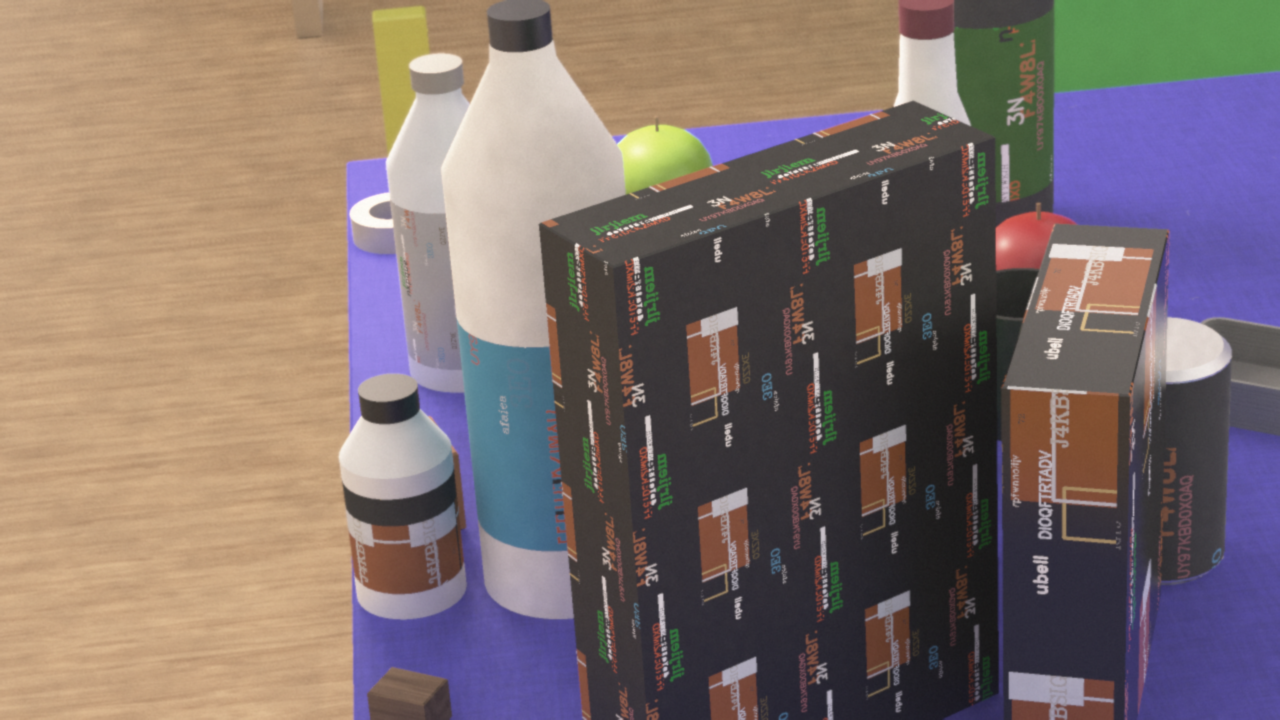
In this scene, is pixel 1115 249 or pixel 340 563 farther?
pixel 340 563

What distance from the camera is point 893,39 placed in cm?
468.1

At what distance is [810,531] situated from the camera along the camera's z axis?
1.229m

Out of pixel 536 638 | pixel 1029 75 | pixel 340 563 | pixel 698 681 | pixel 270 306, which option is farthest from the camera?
pixel 270 306

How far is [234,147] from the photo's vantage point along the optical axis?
4446 millimetres

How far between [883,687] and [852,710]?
1.9 cm

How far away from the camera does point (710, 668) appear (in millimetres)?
1224

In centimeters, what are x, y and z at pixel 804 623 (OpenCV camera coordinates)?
(7.3, 11.7, 124.7)

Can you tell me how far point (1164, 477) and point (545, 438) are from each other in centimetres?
30.5

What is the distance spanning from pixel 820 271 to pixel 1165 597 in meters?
0.333

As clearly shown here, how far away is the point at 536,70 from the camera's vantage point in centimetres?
131.8

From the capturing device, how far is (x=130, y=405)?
3681mm

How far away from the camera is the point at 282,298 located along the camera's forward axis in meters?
3.941

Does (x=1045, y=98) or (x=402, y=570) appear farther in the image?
(x=1045, y=98)

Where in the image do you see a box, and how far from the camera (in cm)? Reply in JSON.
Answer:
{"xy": [1085, 476], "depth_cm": 119.3}

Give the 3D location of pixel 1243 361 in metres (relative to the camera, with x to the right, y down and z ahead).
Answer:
(0.347, 0.001, 1.613)

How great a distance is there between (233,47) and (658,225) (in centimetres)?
380.1

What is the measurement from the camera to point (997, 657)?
1.328m
